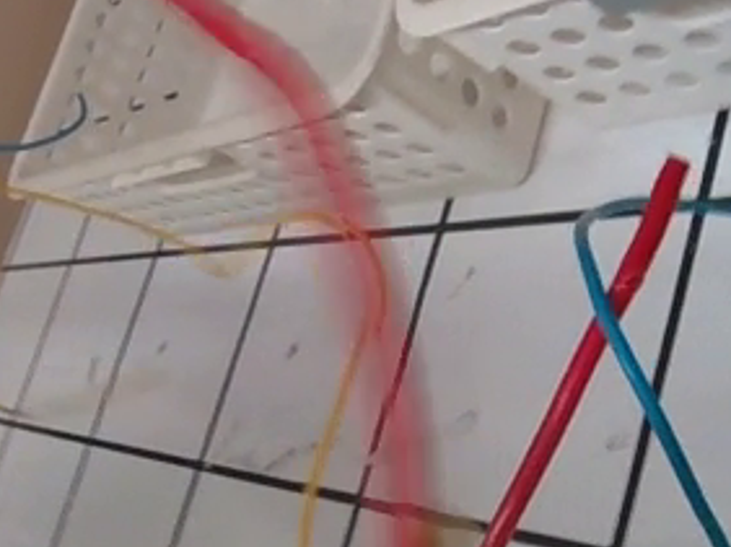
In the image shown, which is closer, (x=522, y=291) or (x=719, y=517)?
(x=719, y=517)

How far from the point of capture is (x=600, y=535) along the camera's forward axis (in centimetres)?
27.0

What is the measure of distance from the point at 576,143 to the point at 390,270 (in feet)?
0.260

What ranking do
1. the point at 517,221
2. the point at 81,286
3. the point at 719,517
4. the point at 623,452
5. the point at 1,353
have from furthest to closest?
the point at 1,353
the point at 81,286
the point at 517,221
the point at 623,452
the point at 719,517

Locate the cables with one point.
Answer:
(390,504)

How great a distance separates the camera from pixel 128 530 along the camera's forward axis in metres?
0.432

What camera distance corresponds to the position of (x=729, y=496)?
250 mm

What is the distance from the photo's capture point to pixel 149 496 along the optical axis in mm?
431

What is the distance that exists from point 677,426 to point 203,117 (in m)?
0.336

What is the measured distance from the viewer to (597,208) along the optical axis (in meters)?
0.317

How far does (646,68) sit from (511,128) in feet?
0.201

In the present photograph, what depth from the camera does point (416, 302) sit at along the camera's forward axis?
361mm

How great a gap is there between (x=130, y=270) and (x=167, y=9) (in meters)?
0.135

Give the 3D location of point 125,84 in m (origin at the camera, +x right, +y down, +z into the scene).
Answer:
(-0.120, -0.094, 0.511)

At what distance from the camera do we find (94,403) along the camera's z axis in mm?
501

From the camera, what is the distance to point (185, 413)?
0.438 meters

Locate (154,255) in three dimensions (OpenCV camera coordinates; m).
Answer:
(-0.108, -0.009, 0.519)

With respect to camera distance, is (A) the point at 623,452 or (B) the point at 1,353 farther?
(B) the point at 1,353
